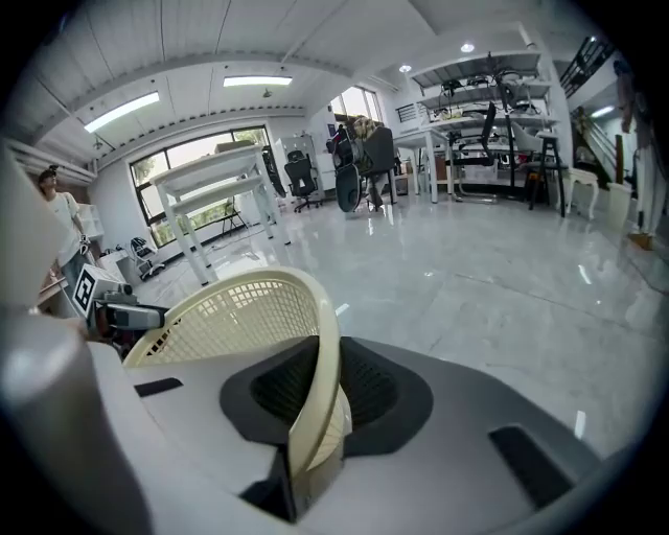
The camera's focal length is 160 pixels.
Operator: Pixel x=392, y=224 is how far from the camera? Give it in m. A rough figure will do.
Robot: 1.1 metres
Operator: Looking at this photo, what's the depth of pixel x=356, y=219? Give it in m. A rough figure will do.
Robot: 1.4 metres
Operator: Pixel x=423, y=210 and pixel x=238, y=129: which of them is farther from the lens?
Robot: Pixel x=238, y=129
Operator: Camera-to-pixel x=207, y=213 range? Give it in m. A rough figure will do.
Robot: 3.2 metres
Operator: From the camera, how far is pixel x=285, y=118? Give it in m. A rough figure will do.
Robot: 3.5 metres
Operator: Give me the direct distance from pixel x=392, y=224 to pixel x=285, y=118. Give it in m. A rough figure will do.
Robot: 4.9 metres
